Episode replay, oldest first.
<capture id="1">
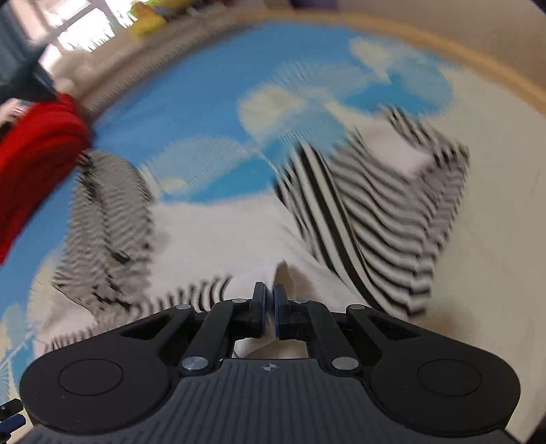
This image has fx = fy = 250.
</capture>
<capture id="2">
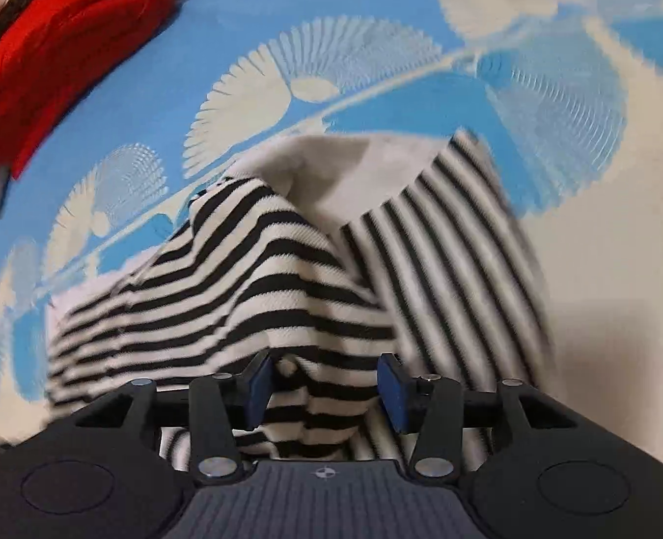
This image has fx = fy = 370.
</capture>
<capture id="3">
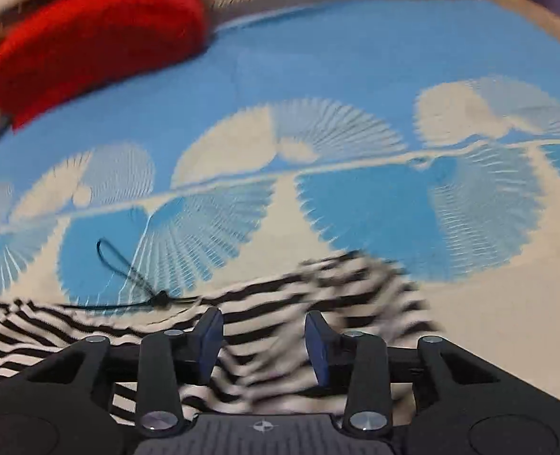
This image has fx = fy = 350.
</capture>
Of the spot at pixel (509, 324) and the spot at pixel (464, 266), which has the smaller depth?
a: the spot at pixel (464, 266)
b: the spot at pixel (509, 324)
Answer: b
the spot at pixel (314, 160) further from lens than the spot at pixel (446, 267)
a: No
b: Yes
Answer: b
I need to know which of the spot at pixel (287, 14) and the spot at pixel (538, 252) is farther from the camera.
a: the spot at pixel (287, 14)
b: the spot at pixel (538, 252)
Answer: a
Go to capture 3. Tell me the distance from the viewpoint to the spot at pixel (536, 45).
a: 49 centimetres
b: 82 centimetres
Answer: a
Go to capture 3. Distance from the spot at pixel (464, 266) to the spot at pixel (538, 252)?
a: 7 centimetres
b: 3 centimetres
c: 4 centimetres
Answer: a
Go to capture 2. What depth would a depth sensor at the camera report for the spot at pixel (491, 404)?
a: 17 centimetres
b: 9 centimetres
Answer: b
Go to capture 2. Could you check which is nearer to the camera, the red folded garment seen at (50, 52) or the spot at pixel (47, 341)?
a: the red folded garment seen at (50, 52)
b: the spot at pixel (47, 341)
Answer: b
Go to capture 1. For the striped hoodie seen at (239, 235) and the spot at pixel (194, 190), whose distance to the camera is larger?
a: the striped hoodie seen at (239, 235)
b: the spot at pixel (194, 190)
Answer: b
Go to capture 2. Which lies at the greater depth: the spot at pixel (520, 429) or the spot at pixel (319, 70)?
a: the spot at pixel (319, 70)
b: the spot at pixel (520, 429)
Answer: a
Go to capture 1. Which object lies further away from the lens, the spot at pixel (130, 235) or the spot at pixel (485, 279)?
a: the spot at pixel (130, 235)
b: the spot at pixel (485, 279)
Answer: a
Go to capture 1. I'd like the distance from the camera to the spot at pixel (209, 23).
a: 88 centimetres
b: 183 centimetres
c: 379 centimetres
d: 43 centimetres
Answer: a
